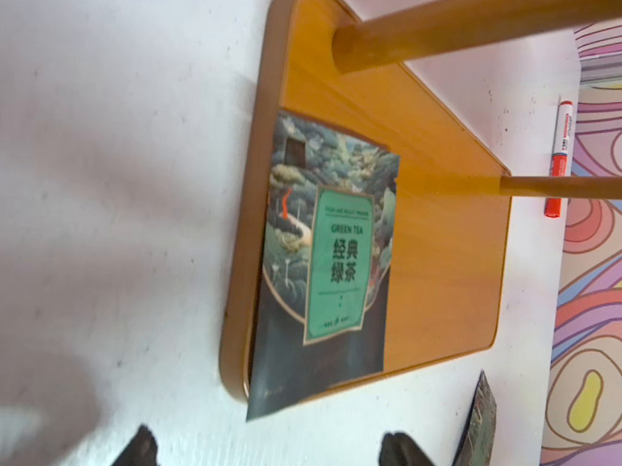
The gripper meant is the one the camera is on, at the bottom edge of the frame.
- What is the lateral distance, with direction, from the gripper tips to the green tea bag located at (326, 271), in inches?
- right: 0.8 inches
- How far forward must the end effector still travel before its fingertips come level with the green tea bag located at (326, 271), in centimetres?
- 5.9 centimetres
